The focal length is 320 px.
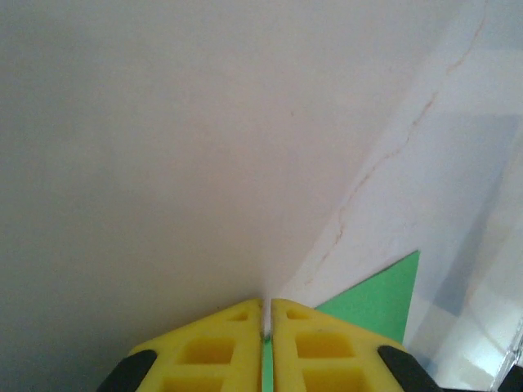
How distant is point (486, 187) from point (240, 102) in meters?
0.181

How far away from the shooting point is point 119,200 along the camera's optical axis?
2.40 inches

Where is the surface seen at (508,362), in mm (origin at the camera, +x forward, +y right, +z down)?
(433, 335, 227)

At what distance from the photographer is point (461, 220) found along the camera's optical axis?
177mm

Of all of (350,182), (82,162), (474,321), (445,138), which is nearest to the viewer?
(82,162)

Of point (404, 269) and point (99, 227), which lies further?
point (404, 269)

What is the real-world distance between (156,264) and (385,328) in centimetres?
12.6

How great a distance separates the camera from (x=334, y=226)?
0.345 ft

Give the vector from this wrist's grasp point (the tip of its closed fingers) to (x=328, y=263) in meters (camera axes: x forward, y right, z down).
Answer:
(0.016, 0.021, -0.012)

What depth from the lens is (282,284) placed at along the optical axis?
3.83 inches

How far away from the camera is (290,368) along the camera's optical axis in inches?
2.27

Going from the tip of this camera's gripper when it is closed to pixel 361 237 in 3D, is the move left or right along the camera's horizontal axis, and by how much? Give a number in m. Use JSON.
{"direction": "right", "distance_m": 0.035}

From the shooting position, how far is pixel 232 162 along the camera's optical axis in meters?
0.074

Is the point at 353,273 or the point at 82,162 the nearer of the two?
the point at 82,162

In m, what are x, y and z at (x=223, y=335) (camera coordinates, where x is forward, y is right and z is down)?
(0.071, -0.008, 0.031)

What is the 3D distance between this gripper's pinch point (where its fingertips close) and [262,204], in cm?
3.4

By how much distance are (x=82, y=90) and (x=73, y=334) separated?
0.152ft

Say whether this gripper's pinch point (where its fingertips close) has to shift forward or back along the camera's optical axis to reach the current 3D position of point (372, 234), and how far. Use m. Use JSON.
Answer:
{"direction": "forward", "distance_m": 0.028}

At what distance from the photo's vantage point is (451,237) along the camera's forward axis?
0.175 m

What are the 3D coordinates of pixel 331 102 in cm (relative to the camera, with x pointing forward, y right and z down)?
(8.9, 1.9, -2.6)

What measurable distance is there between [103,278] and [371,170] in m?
0.087

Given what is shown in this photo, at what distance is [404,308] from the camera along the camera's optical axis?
0.528ft

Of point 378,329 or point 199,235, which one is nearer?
point 199,235

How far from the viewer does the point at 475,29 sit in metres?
0.127

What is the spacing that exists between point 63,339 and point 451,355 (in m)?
0.274

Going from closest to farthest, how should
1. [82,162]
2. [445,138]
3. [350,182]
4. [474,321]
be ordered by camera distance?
[82,162] → [350,182] → [445,138] → [474,321]

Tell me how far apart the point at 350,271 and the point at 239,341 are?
0.064 m
